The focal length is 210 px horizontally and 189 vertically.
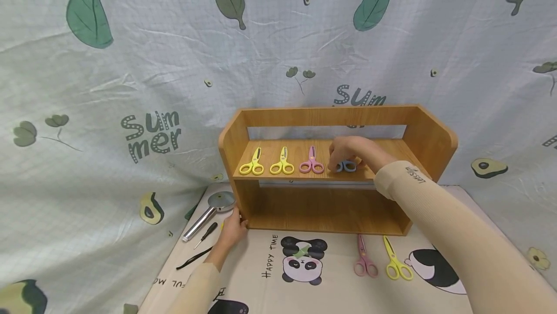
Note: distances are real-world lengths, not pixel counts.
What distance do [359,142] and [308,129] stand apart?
300mm

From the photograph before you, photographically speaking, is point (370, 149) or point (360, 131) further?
point (360, 131)

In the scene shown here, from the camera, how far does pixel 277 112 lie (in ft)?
1.972

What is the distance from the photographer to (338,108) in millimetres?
577

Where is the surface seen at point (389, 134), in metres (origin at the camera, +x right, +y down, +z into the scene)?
(0.344, -0.079, 0.661)

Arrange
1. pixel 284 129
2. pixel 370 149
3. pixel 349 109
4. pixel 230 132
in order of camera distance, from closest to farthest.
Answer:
pixel 370 149
pixel 230 132
pixel 349 109
pixel 284 129

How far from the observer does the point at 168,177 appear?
0.592m

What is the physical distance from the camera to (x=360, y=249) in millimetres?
600

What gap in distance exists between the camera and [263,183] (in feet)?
2.773

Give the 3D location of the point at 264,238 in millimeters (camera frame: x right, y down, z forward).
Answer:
(-51, 281, 652)

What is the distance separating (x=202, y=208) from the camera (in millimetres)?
744

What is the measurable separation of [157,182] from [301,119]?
42.9 cm

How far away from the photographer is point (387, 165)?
324 millimetres

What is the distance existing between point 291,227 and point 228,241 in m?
0.224

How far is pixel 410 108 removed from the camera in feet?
1.822

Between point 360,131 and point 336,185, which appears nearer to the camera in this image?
point 360,131

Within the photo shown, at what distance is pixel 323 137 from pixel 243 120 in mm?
266

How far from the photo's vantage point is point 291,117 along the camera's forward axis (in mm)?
602

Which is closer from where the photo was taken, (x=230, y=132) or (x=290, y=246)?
(x=230, y=132)

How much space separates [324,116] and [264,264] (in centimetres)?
49.4

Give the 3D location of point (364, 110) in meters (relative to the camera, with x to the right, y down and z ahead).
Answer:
(0.231, -0.144, 0.572)

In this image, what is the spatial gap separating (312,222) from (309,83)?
46.7 cm

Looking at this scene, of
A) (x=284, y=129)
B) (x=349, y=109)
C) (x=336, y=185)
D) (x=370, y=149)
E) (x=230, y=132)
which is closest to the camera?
(x=370, y=149)
